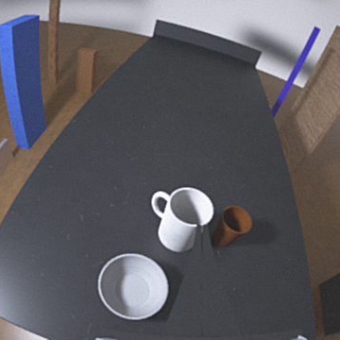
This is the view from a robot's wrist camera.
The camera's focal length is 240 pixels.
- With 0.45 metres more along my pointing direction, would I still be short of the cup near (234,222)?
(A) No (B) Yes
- (A) No
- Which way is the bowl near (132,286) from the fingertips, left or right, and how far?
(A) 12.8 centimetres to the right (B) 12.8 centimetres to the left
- (B) 12.8 centimetres to the left
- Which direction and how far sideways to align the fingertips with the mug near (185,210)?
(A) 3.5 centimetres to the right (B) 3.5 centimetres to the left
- (B) 3.5 centimetres to the left
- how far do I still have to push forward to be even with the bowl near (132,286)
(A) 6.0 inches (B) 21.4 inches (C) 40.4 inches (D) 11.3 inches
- (A) 6.0 inches
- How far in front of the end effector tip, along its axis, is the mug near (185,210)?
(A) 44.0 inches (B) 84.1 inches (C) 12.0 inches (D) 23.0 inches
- (C) 12.0 inches
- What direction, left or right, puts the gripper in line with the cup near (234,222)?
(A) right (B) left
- (A) right
